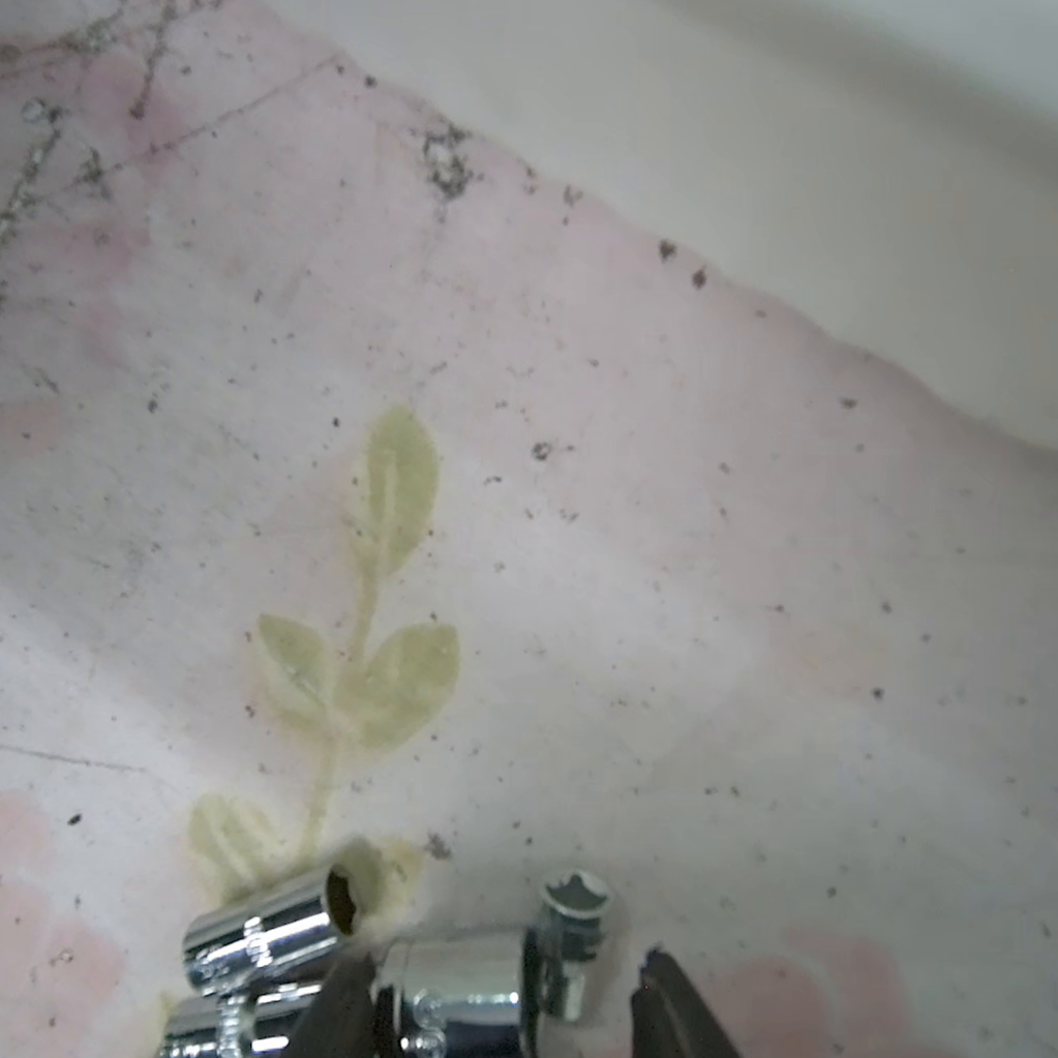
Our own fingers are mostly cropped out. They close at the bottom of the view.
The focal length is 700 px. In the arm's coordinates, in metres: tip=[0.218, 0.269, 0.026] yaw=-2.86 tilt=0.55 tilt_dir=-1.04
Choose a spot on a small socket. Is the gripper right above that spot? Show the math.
Small socket: pixel (572, 936)
Going straight down, the gripper lands at: (500, 992)
Error right in the picture ≈ 0.010 m
Error up in the picture ≈ 0.005 m
Picture right, in the arm's axes = (cos(yaw), sin(yaw)) = (cos(-2.86), sin(-2.86)) = (-0.961, -0.278)
Picture up, in the arm's axes = (-sin(yaw), cos(yaw)) = (0.278, -0.961)
Move = error right × picture right + error up × picture up = 0.010 × (-0.961, -0.278) + 0.005 × (0.278, -0.961) = (-0.008, -0.008) m
Target = tip + move = (0.218, 0.269) + (-0.008, -0.008) = (0.210, 0.261) m
Length of the move = √((-0.008)² + (-0.008)²) = 0.011 m
Lined up (within 0.02 m)? 0.011 < 0.02, so yes
